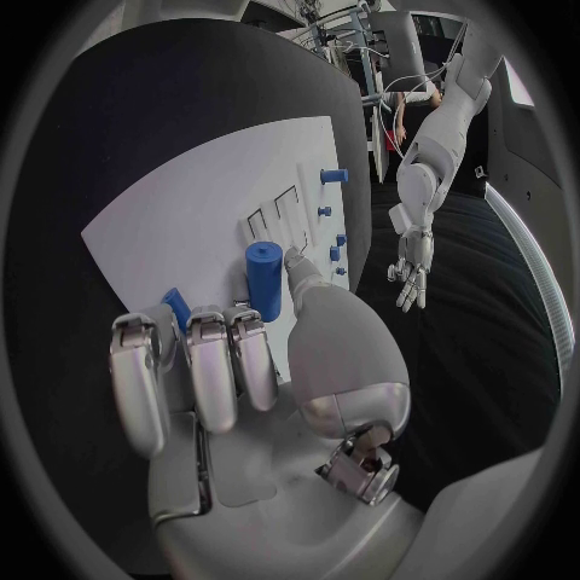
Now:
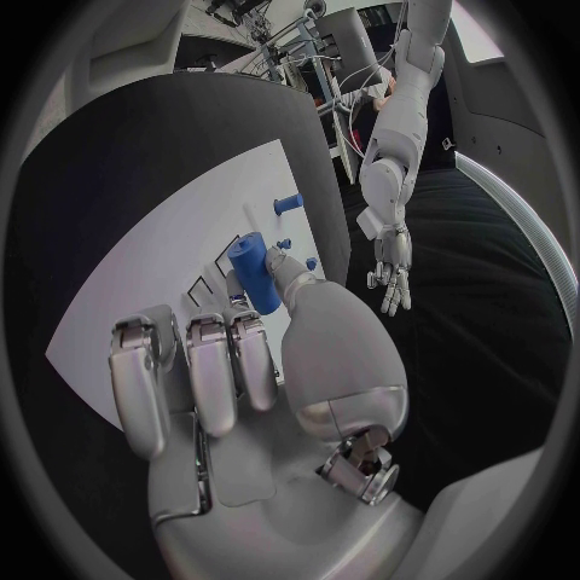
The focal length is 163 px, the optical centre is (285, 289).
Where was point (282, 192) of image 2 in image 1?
[327, 165]
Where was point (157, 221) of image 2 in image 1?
[223, 148]
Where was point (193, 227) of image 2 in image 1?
[254, 166]
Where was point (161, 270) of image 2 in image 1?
[220, 193]
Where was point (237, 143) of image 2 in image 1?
[296, 107]
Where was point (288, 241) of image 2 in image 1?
[329, 208]
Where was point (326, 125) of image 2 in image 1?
[366, 117]
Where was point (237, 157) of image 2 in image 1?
[295, 120]
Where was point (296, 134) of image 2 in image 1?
[342, 117]
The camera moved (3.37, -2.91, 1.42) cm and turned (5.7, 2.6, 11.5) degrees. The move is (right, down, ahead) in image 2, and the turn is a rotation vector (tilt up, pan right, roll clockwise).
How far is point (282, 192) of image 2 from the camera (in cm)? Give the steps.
In image 1: (327, 165)
Lens distortion: too large to triangulate
Depth ~ 26.5 cm
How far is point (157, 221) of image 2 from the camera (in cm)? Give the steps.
In image 1: (223, 148)
Lens distortion: too large to triangulate
Depth ~ 11.5 cm
